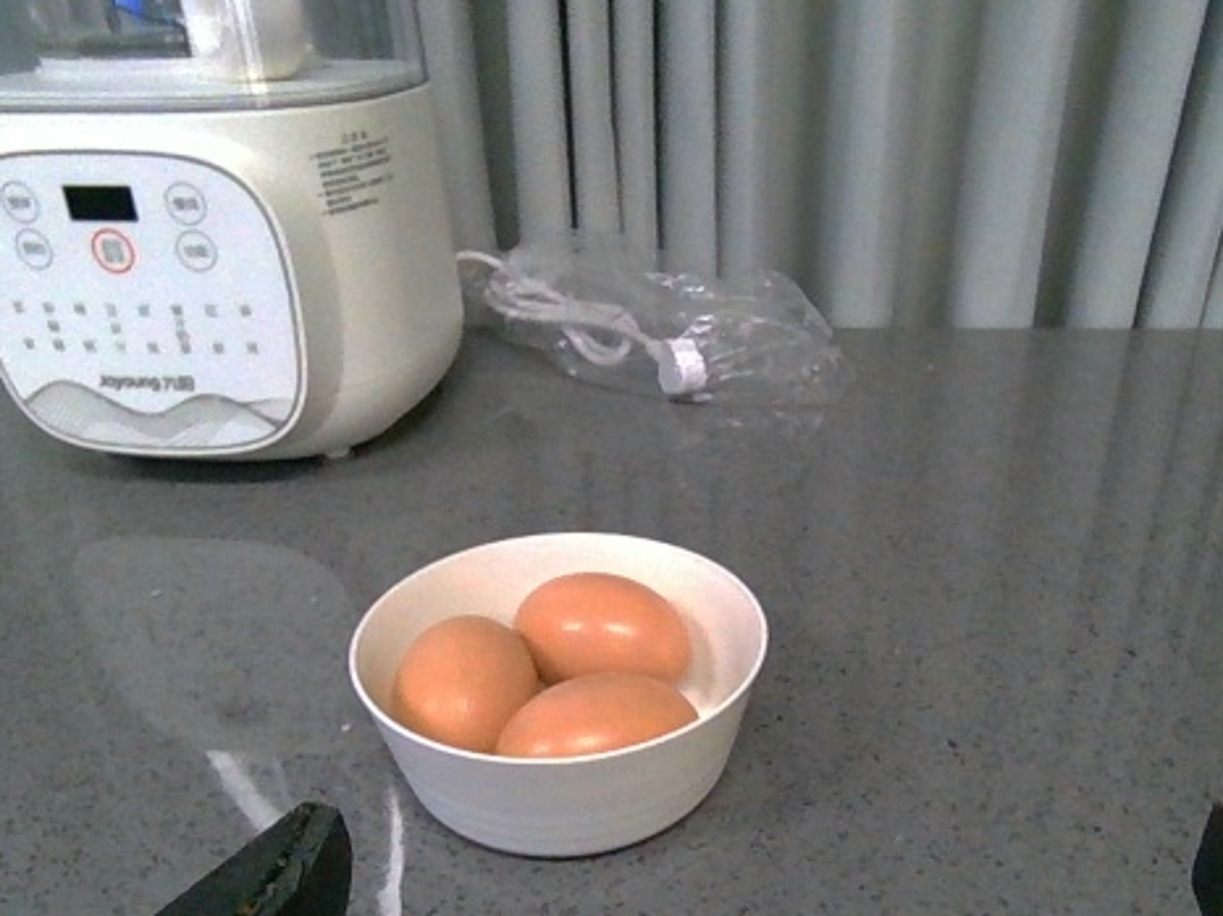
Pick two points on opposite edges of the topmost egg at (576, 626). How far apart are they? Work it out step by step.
Physical size ~ 5.3 cm
Endpoints: (515, 625), (686, 629)
Size in the image = sqrt((686 - 515)**2 + (629 - 625)**2) = 171 px
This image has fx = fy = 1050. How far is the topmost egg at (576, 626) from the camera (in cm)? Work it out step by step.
Depth = focal length * physical size / size in the image = 1050 * 5.3 / 171 = 32.5 cm
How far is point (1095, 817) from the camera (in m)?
0.296
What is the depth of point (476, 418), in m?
0.574
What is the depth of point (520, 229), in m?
0.700
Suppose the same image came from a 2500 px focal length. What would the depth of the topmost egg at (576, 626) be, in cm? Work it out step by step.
Depth = focal length * physical size / size in the image = 2500 * 5.3 / 171 = 77.5 cm
